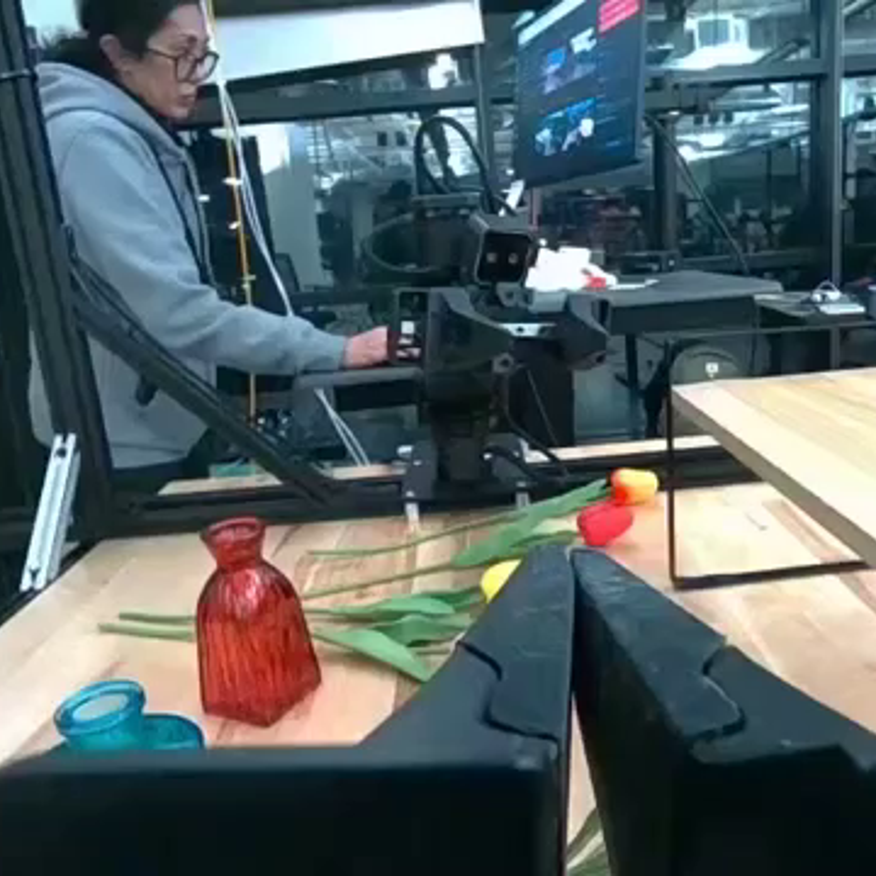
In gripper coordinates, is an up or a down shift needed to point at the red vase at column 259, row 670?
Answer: Down
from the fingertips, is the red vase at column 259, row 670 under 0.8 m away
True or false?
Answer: True
